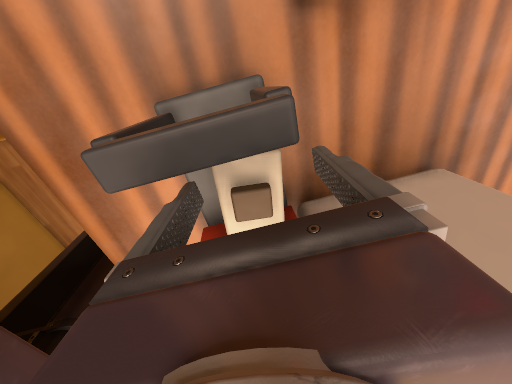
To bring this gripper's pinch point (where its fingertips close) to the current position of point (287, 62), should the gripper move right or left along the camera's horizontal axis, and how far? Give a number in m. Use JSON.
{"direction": "right", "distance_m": 0.035}

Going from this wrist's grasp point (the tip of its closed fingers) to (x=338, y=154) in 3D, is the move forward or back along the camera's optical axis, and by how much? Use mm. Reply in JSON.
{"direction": "forward", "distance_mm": 80}

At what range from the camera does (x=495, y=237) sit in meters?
0.171

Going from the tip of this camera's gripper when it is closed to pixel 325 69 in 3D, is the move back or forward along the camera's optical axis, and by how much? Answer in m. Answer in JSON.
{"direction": "forward", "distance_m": 0.032}

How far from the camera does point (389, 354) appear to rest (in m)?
0.035

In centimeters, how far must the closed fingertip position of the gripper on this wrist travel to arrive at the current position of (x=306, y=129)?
10.9

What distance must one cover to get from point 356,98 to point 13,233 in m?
1.719

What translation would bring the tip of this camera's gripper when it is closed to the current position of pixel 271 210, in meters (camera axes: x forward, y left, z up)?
(0.016, -0.017, -0.034)

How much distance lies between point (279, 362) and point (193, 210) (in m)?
0.144

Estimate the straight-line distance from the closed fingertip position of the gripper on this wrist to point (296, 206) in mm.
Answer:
135

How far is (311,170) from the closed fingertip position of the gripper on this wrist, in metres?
0.118

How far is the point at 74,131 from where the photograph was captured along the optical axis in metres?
0.221

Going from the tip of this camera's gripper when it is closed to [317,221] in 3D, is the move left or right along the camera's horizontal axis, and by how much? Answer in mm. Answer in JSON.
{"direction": "right", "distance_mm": 23}

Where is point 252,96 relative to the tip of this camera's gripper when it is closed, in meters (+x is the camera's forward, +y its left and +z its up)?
(-0.008, 0.002, 0.071)

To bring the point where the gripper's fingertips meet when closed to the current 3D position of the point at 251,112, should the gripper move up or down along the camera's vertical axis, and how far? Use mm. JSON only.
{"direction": "up", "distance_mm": 23}

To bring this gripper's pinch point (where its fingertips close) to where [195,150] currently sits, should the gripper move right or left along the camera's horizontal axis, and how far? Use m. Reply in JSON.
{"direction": "left", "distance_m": 0.030}

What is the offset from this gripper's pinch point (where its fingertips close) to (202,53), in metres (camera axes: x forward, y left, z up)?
(0.014, 0.053, 0.126)

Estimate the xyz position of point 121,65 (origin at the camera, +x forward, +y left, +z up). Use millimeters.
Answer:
(197, 135, 127)

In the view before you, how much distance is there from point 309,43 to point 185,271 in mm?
241

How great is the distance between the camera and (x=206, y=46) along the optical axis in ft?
0.646
